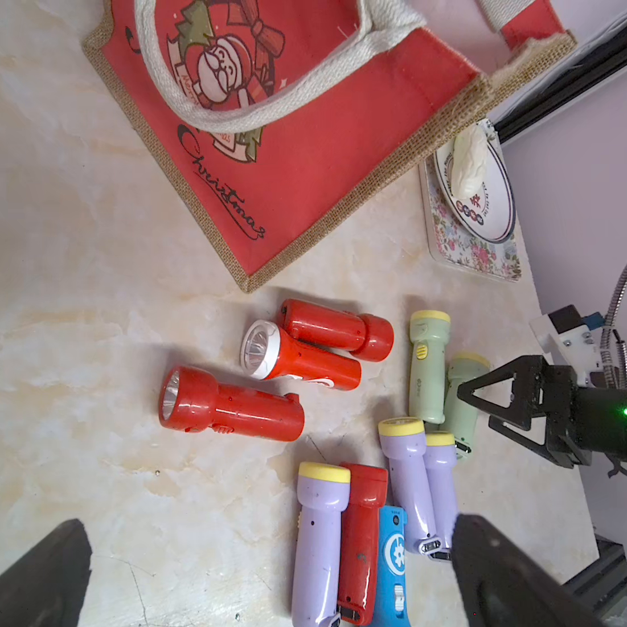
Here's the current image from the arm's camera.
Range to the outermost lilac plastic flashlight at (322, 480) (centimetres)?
About 32.2 centimeters
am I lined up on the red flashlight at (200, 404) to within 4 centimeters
No
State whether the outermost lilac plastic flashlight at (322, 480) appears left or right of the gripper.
Right
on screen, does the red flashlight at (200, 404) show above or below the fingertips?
Above
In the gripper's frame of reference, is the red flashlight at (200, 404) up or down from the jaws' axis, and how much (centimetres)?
Down: 8.4 centimeters
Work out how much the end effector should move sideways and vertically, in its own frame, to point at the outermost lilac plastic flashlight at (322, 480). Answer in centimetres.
Right: 4.5 centimeters, then down: 16.5 centimeters
